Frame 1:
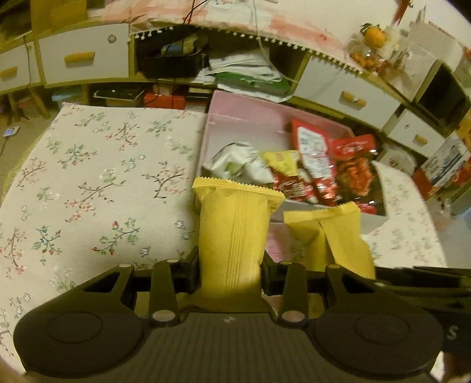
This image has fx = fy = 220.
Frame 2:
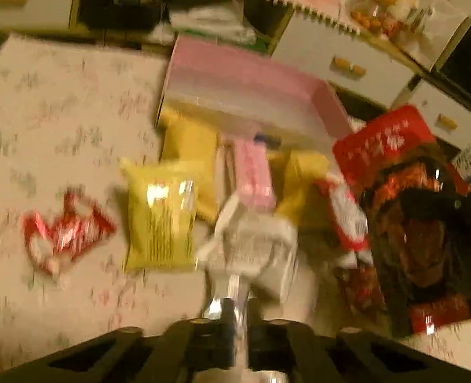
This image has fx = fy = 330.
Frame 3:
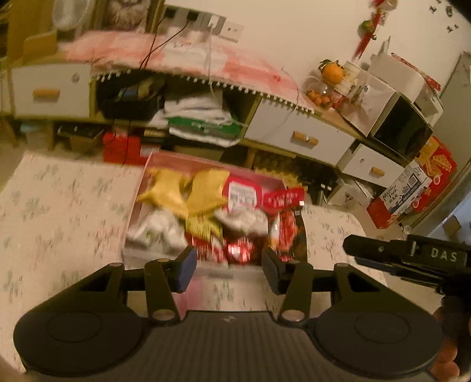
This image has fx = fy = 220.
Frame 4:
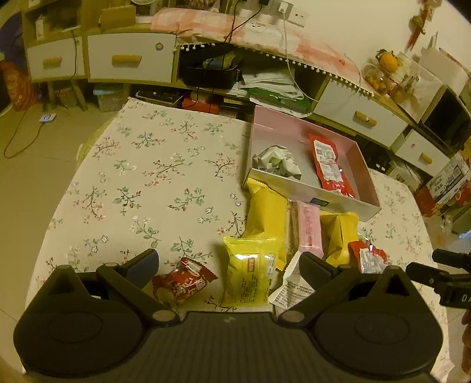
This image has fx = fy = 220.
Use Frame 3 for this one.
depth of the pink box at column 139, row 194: 0.286 m
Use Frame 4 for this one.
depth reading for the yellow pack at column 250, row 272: 0.215 m
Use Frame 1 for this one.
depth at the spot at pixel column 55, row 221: 0.182 m
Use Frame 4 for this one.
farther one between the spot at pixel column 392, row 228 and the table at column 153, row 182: the spot at pixel column 392, row 228
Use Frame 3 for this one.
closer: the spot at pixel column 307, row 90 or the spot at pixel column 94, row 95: the spot at pixel column 94, row 95
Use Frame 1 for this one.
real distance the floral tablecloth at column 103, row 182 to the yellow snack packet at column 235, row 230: 0.181 m
